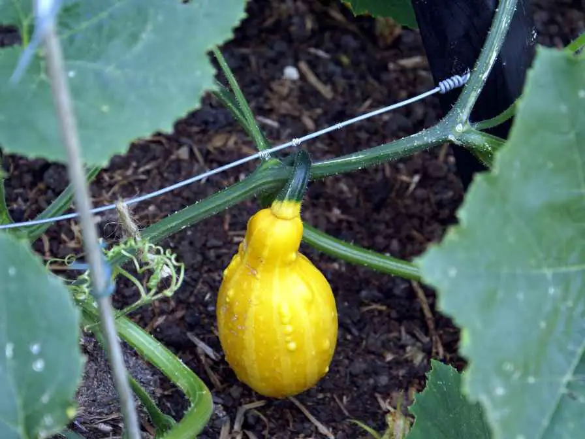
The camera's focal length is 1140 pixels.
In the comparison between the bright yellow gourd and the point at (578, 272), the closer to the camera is the point at (578, 272).
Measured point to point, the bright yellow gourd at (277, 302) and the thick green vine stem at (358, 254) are 59 mm apart.
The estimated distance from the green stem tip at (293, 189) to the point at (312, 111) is 249 mm.
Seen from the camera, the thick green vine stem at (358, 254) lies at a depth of 644 mm.
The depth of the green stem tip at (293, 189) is 600 mm.
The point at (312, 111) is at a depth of 840 mm.
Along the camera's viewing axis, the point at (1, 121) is 488 mm out.
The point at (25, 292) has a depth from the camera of 472 mm.
